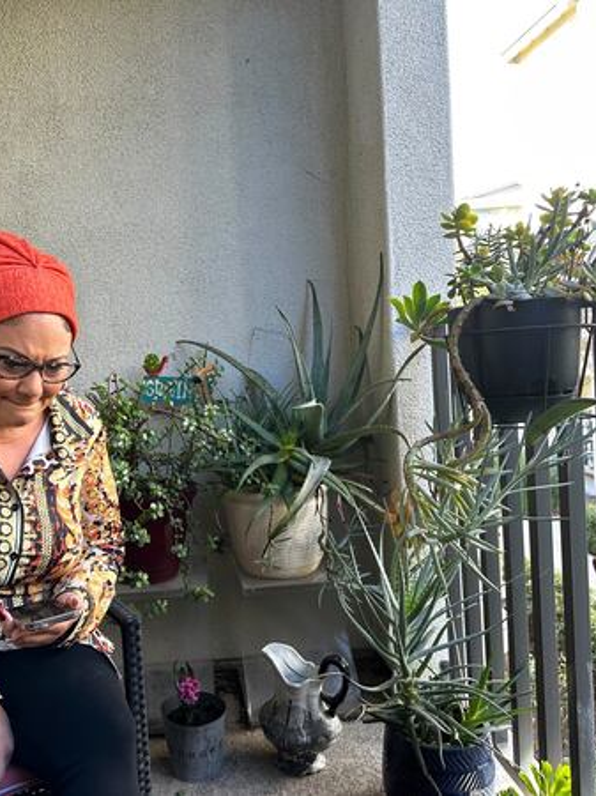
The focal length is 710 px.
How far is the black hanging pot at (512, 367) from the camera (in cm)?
134.5
